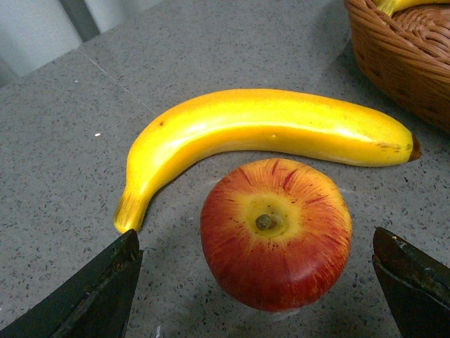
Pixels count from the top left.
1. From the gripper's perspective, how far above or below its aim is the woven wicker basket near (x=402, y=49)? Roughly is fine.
0.05 metres up
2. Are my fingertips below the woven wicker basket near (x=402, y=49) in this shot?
Yes
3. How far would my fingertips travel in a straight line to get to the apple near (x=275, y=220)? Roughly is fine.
Approximately 0.02 metres
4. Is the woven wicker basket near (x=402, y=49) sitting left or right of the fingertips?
Right
